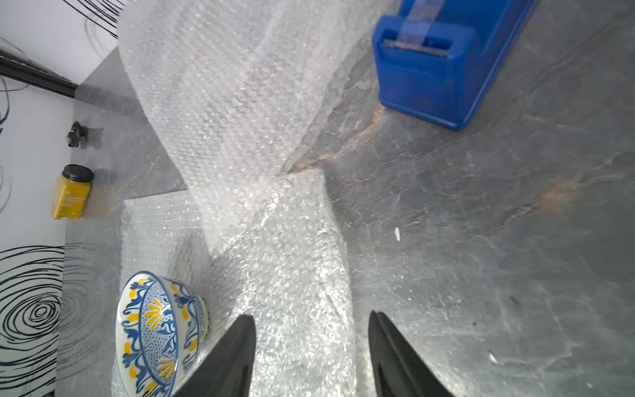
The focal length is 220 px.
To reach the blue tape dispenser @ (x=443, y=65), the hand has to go right.
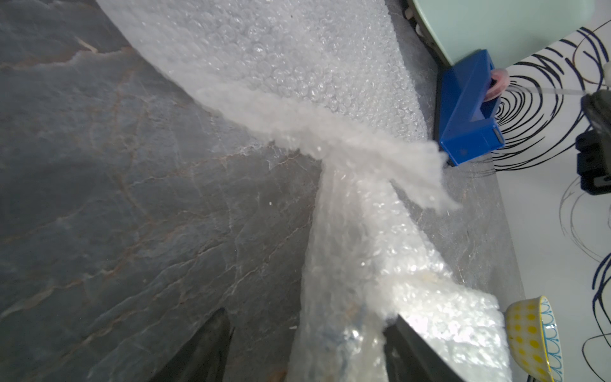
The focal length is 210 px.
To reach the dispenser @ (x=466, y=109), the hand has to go right.
